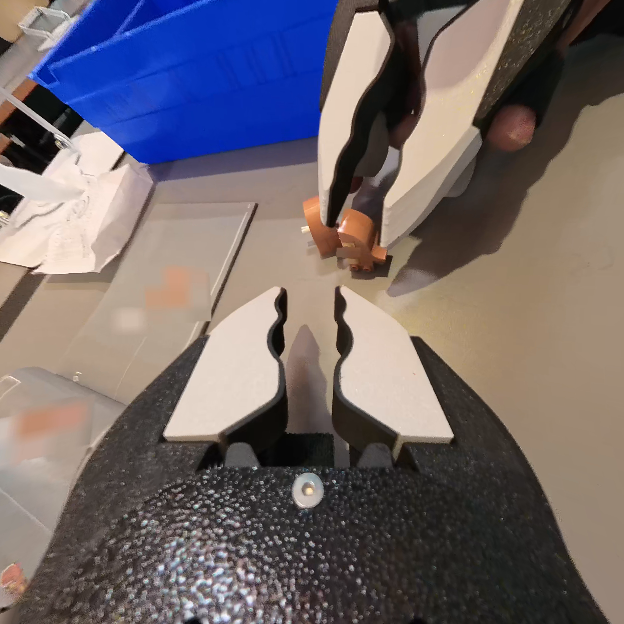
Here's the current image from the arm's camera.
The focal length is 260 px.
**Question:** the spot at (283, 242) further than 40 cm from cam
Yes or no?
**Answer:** No

